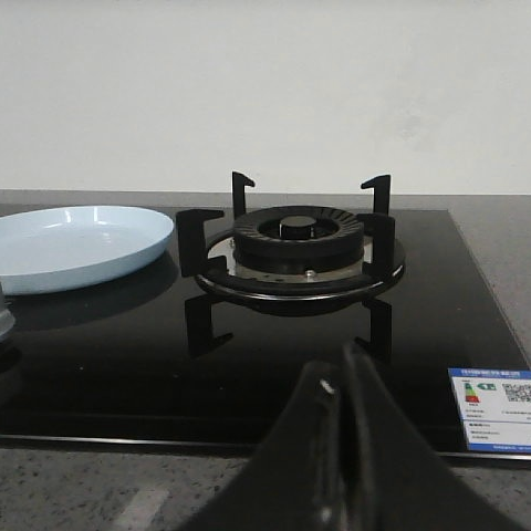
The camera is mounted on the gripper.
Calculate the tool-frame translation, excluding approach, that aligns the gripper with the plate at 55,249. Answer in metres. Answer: 0.248 m left, 0.097 m down
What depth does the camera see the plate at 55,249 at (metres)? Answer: 0.488 m
